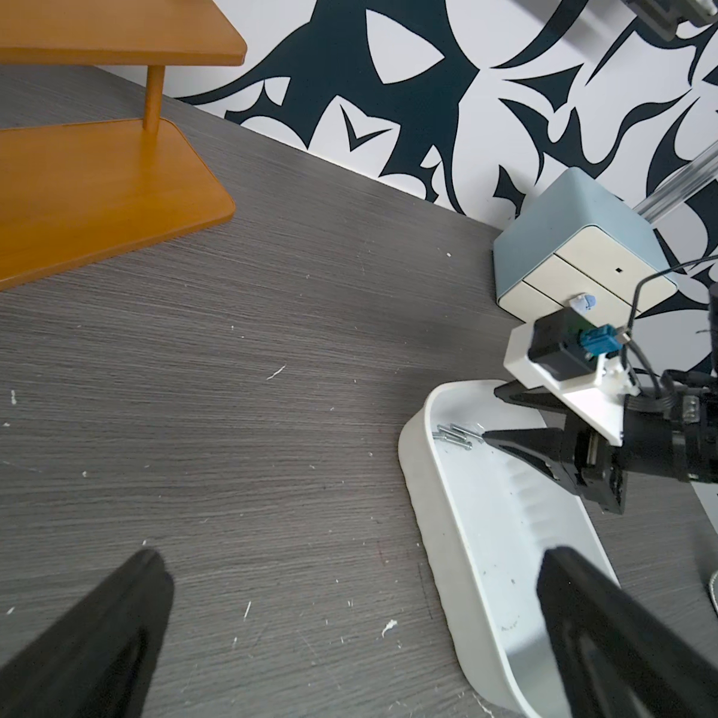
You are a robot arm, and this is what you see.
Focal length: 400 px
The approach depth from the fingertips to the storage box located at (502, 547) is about 20.8 centimetres.
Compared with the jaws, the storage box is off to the right.
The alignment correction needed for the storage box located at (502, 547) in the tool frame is 15.6 centimetres to the right and 25.6 centimetres down.
